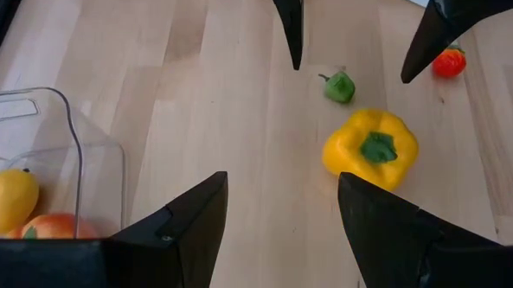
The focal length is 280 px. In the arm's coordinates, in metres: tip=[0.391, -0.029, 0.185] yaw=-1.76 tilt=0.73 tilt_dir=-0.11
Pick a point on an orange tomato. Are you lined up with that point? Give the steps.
Orange tomato: pixel (54, 226)
Going straight down, the gripper lands at: (284, 223)
Error right in the image ≈ -0.205 m
Error up in the image ≈ -0.007 m
Image right, in the arm's axes = (cos(yaw), sin(yaw)) = (cos(-1.76), sin(-1.76)) = (-0.188, -0.982)
Image up, in the arm's axes = (-sin(yaw), cos(yaw)) = (0.982, -0.188)
Move = error right × image right + error up × image up = -0.205 × (-0.188, -0.982) + (-0.007) × (0.982, -0.188) = (0.032, 0.203) m
New position = tip + move = (0.391, -0.029) + (0.032, 0.203) = (0.423, 0.174) m
Distance to move = √(0.032² + 0.203²) = 0.206 m
Lined up (within 0.02 m)? 0.206 ≥ 0.02, so no
